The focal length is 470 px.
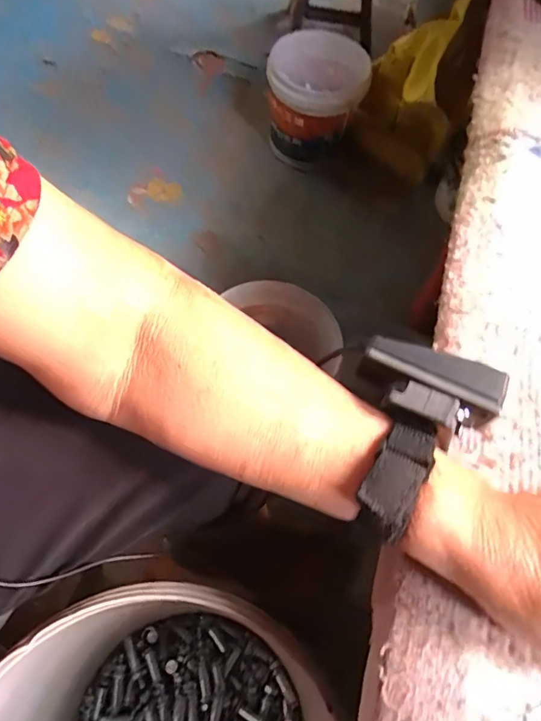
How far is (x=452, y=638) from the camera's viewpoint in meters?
0.225

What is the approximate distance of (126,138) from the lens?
1.280m

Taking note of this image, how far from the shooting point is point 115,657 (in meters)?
0.569

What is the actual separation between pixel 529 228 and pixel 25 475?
40.2cm

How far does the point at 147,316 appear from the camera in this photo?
23.5 cm

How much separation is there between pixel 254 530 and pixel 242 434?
0.652m

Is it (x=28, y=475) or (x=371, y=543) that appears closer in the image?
(x=28, y=475)

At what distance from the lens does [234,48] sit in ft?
4.087

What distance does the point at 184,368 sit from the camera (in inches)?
9.07

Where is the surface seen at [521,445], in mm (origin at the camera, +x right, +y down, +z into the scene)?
(148, 50, 277)

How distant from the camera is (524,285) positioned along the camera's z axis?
1.084 feet

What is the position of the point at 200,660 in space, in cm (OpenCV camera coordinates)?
(-8.5, 36.5, 57.1)

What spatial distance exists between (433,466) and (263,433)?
0.080 meters

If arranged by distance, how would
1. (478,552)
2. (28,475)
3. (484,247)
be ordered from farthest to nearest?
(484,247) → (28,475) → (478,552)

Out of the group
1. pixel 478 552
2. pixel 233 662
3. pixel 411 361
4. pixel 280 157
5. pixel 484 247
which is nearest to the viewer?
pixel 478 552

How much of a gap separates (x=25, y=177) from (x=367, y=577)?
72.7cm

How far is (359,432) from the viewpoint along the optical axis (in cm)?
22.6

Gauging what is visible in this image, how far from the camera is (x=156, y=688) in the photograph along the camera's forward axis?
1.785 feet

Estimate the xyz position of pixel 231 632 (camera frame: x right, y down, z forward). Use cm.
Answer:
(-5.2, 35.8, 61.8)

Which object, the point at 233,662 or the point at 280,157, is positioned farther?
the point at 280,157

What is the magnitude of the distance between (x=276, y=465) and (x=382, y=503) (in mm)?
54

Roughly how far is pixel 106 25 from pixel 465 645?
1490mm
